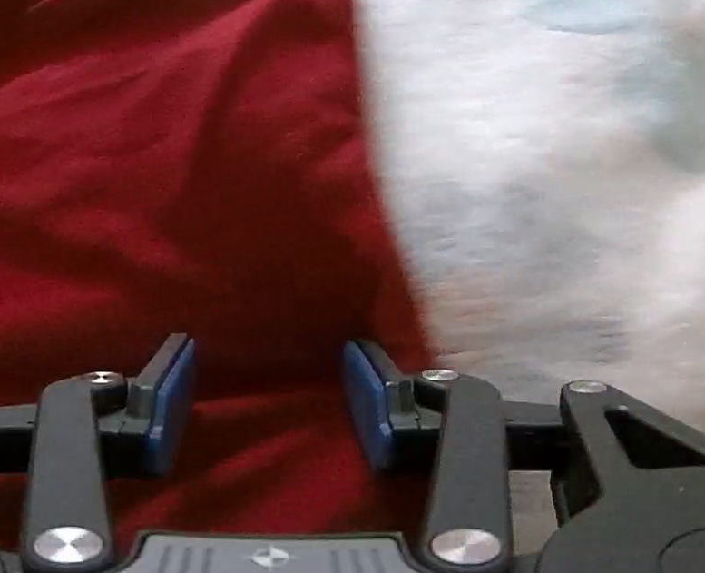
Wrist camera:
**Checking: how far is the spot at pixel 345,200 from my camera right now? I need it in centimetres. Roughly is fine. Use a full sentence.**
The z-distance from the camera to the spot at pixel 345,200 is 17 centimetres.

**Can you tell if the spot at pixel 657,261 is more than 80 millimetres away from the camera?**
yes

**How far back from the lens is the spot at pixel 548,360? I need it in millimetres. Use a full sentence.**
The spot at pixel 548,360 sits 149 millimetres from the camera.

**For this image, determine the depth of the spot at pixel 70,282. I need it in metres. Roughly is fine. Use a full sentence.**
The spot at pixel 70,282 appears at a camera distance of 0.16 metres.

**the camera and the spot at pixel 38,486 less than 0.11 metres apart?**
yes

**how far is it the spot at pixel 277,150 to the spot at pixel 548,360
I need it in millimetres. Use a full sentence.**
Going straight from the spot at pixel 277,150 to the spot at pixel 548,360 covers 90 millimetres.

